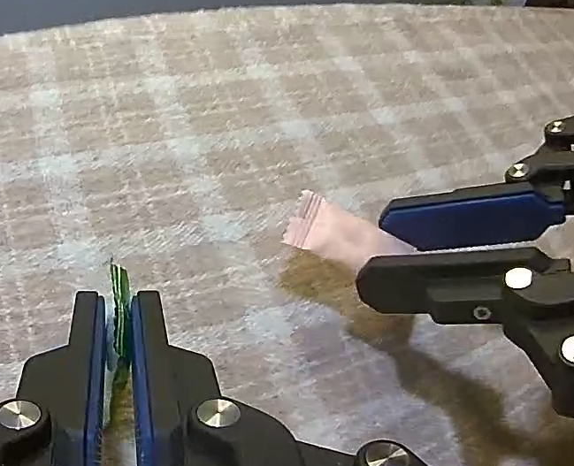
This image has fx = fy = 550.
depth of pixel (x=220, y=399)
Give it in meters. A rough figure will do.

Around 0.09 meters.

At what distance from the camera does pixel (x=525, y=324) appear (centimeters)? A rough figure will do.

Around 12 centimeters.

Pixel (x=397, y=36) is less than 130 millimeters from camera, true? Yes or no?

No.

